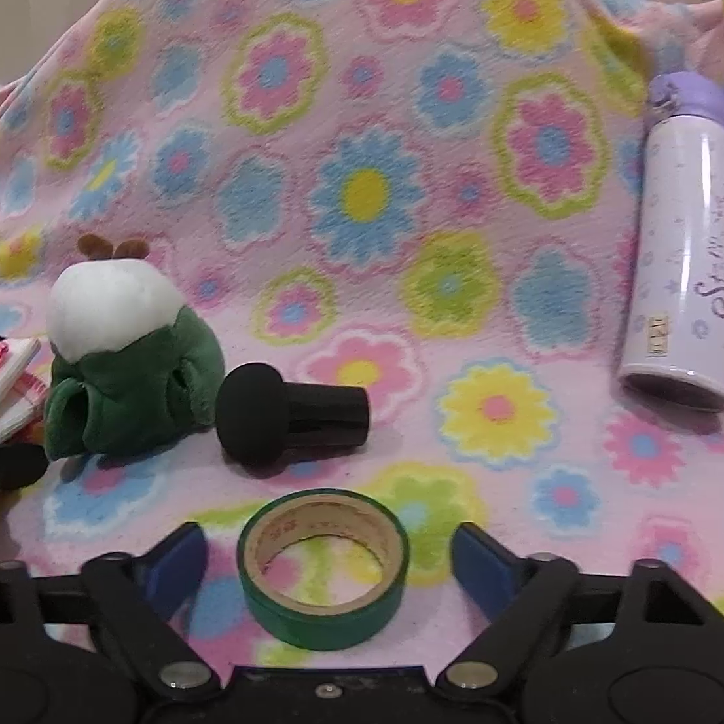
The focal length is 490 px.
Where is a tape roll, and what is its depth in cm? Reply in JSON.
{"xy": [294, 517], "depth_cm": 14.8}
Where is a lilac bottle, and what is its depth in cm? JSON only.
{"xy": [684, 337], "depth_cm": 16.8}
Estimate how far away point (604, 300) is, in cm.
22.2
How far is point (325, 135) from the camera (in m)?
0.241
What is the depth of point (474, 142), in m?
0.221
